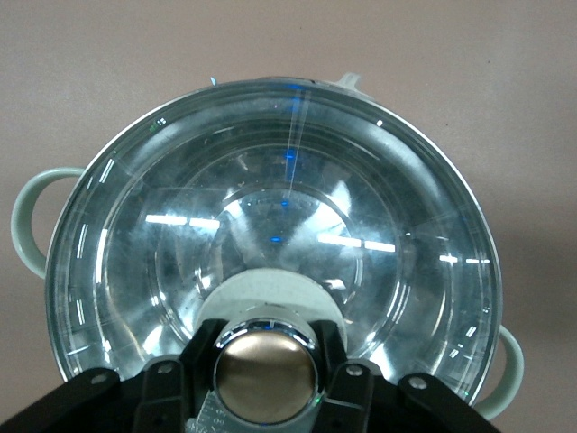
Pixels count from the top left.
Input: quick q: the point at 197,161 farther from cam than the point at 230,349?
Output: Yep
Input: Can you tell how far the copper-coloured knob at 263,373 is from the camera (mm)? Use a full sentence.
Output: The estimated depth of the copper-coloured knob at 263,373 from the camera is 131 millimeters.
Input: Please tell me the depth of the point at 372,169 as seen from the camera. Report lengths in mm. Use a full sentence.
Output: The point at 372,169 sits 187 millimeters from the camera.
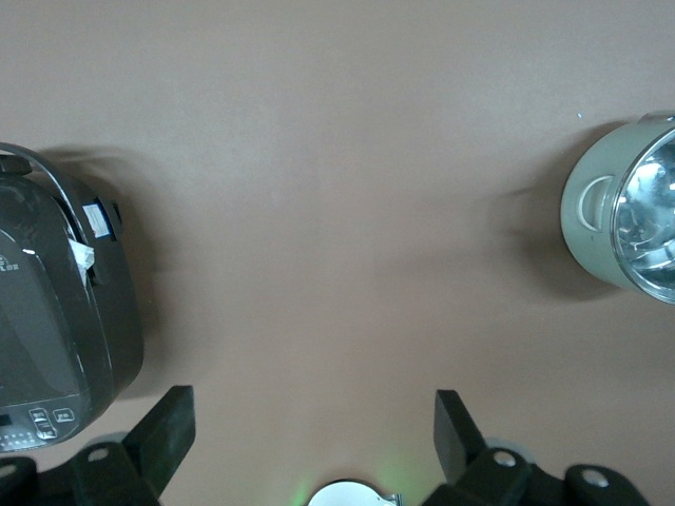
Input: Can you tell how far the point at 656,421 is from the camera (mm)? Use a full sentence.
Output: The estimated depth of the point at 656,421 from the camera is 719 millimeters.
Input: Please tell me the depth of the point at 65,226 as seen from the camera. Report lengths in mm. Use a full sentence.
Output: The point at 65,226 sits 501 millimeters from the camera.
